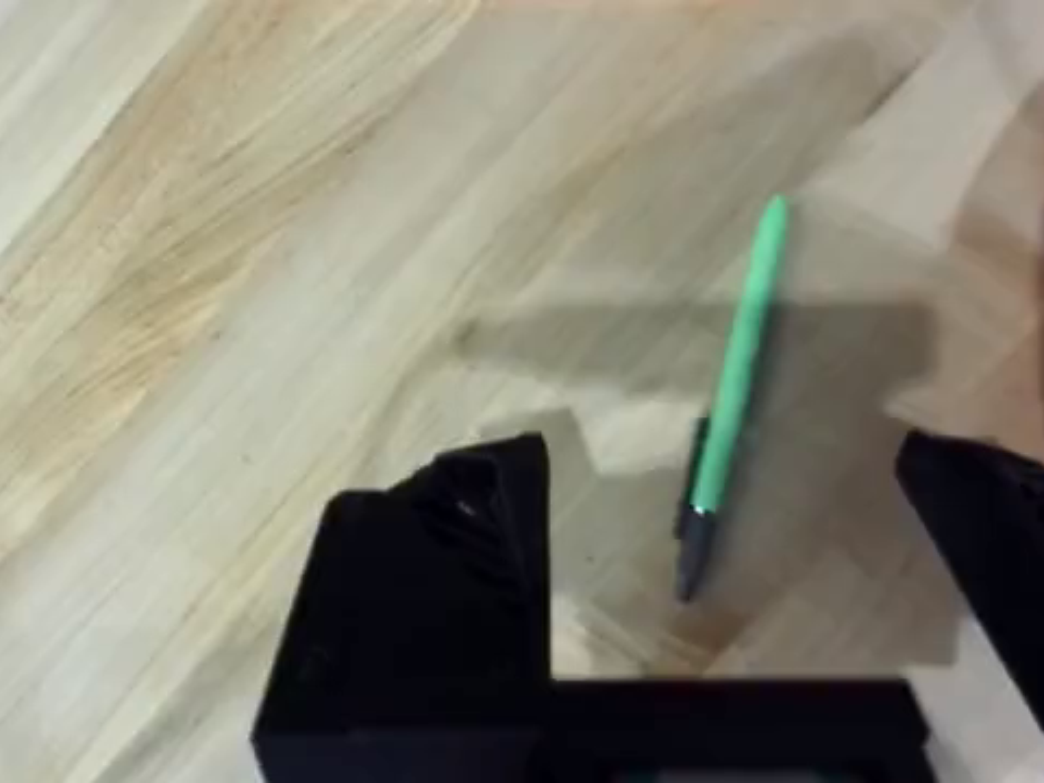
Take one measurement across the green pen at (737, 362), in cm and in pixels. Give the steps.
Physical size ≈ 14.4 cm
Opposite edges: (676, 596), (780, 198)
Size in the image = sqrt((780 - 676)^2 + (596 - 198)^2) = 411 px
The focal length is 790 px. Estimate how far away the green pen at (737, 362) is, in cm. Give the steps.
Depth = focal length * physical size / size in the image = 790 * 14.4 / 411 = 27.7 cm
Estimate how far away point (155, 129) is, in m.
0.32
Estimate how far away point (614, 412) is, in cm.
29.0
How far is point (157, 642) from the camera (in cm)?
31.3
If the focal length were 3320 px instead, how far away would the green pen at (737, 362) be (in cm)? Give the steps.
Depth = focal length * physical size / size in the image = 3320 * 14.4 / 411 = 116.3 cm
